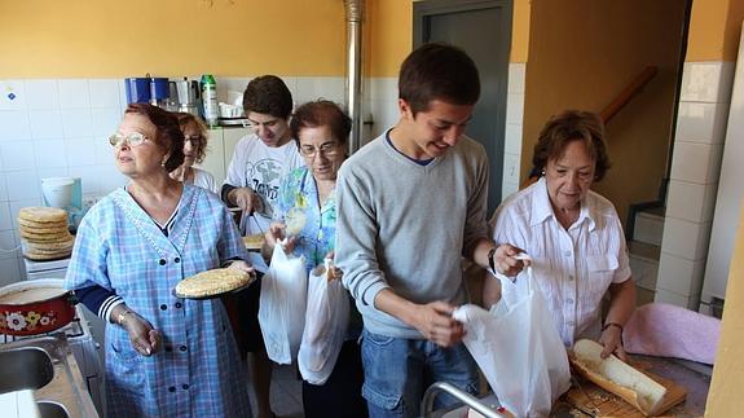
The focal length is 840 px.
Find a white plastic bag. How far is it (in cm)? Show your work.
Position in the image: (322, 325)
Opposite edges: (316, 383), (329, 259)
Size in the image = √((329 − 316)² + (383 − 259)²) = 125 px
Physical size ≈ 40.6 cm
Depth = focal length × physical size / size in the image = 840 × 40.6 / 125 = 272.8 cm
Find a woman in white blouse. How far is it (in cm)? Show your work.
Position in the image: (572, 234)
Opposite edges: (554, 118), (603, 356)
Size in the image = √((603 − 554)² + (356 − 118)²) = 243 px
Physical size ≈ 75.1 cm
Depth = focal length × physical size / size in the image = 840 × 75.1 / 243 = 259.6 cm
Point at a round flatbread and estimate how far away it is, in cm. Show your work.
Position in the image: (212, 284)
Opposite edges: (176, 290), (254, 276)
Size in the image = √((254 − 176)² + (290 − 276)²) = 79 px
Physical size ≈ 23.3 cm
Depth = focal length × physical size / size in the image = 840 × 23.3 / 79 = 247.7 cm
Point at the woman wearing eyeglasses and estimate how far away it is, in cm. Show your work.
Position in the image: (194, 154)
Opposite edges: (186, 113), (199, 187)
Size in the image = √((199 − 186)² + (187 − 113)²) = 75 px
Physical size ≈ 33.3 cm
Depth = focal length × physical size / size in the image = 840 × 33.3 / 75 = 373.0 cm
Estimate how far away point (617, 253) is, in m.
2.62
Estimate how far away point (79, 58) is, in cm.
481.9
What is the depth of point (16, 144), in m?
4.71
